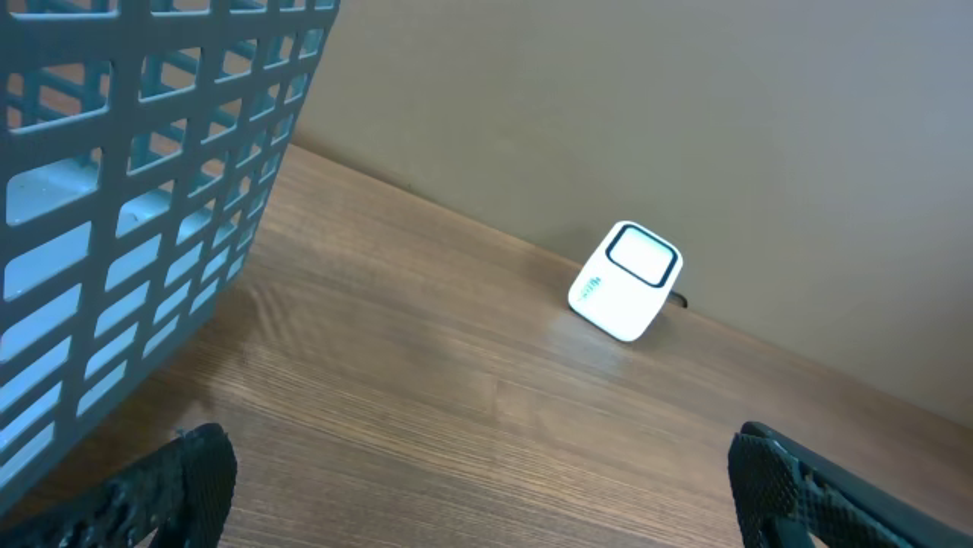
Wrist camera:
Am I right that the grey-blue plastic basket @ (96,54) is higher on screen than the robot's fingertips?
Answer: Yes.
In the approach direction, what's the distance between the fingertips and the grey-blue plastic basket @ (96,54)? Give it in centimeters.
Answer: Approximately 4.7 centimeters.
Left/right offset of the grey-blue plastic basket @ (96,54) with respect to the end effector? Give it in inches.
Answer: Left 3.4 inches.
